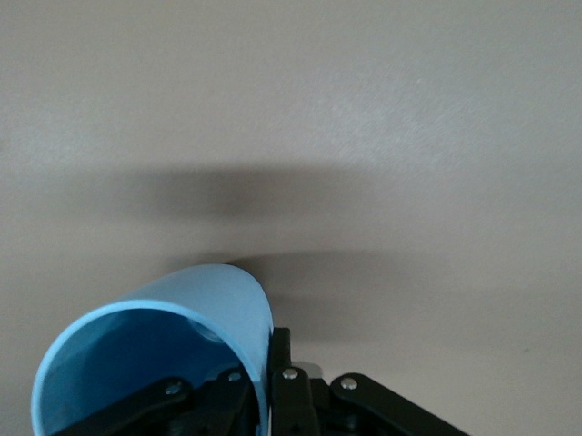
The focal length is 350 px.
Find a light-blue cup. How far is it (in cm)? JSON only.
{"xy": [140, 350], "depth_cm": 16.6}
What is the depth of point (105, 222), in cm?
20.2
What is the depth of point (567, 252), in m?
0.187
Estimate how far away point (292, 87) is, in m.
0.181
